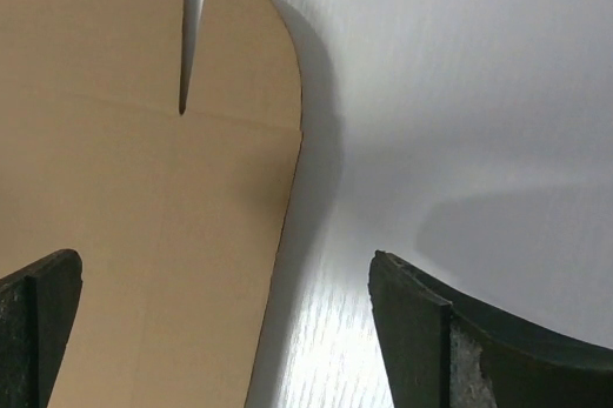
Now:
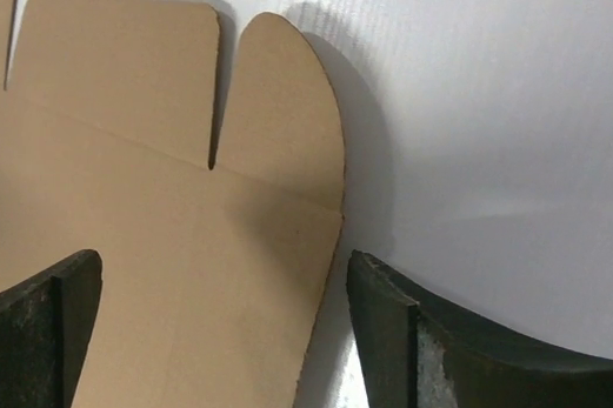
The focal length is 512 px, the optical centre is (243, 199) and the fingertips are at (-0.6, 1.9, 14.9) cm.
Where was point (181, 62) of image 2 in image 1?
[149, 24]
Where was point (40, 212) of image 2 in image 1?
[5, 183]
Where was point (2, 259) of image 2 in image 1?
out of view
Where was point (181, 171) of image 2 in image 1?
[152, 120]
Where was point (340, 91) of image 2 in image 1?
[294, 37]
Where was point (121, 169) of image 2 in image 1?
[92, 128]
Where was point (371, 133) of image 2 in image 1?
[322, 76]
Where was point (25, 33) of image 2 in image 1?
out of view
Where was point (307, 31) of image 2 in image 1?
out of view
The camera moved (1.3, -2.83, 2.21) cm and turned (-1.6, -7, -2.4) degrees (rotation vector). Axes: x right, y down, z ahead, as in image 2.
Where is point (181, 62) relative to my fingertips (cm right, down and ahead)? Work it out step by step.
In image 1: (149, 24)
Lens distortion: small
Corrected for the turn = (149, 24) rotated by (1.6, 7, 2.4) degrees = (220, 8)
Shift in y = 8 - 62 = -54 px
Pixels from centre = 8 - 199 = -191 px
Depth = (focal length · move down - pixels from centre · move ahead) / shift = (512 · (-2.83) - (-191) · 2.21) / (-54) = (-1448.96 - (-422.11)) / (-54) = -1026.85 / (-54) = 19.0 cm
Right of the camera = (x - centre x) · depth / focal length = (181 - 243) · 19.0 / 512 = -2.3 cm
Down from the camera = (y - centre y) · depth / focal length = (62 - 199) · 19.0 / 512 = -5.1 cm
From the fingertips = (right, down, depth) - fingertips = (-2.3, -5.1, 19.0) - (-0.6, 1.9, 14.9) = (-1.7, -7.0, 4.1) cm
Is that point where the fingertips would close? no
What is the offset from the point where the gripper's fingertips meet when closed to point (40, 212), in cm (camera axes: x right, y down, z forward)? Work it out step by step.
In image 1: (5, 183)
Lens distortion: small
Corrected for the turn = (5, 183) rotated by (1.6, 7, 2.4) degrees = (78, 162)
Shift in y = 162 - 212 = -50 px
Pixels from centre = 162 - 199 = -37 px
Depth = (focal length · move down - pixels from centre · move ahead) / shift = (512 · (-2.83) - (-37) · 2.21) / (-50) = (-1448.96 - (-81.77)) / (-50) = -1367.19 / (-50) = 27.3 cm
Right of the camera = (x - centre x) · depth / focal length = (40 - 243) · 27.3 / 512 = -10.8 cm
Down from the camera = (y - centre y) · depth / focal length = (212 - 199) · 27.3 / 512 = 0.7 cm
From the fingertips = (right, down, depth) - fingertips = (-10.8, 0.7, 27.3) - (-0.6, 1.9, 14.9) = (-10.2, -1.2, 12.4) cm
Is that point where the fingertips would close? no
